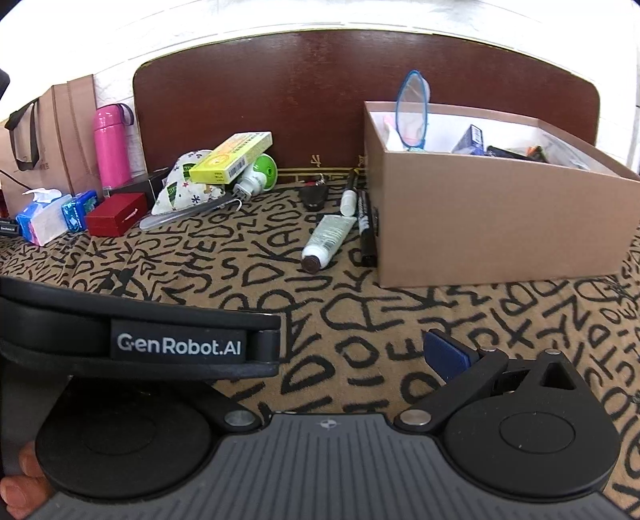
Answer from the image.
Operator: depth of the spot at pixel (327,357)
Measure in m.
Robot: The depth is 0.189 m.
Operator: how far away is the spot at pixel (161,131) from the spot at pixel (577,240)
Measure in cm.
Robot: I get 60.5 cm.
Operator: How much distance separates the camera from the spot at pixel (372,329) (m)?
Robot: Depth: 0.208 m.
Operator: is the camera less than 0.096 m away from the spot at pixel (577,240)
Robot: no
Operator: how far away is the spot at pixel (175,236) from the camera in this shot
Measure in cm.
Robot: 33.0 cm from the camera.
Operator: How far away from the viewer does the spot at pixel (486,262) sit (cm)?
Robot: The depth is 22.8 cm.
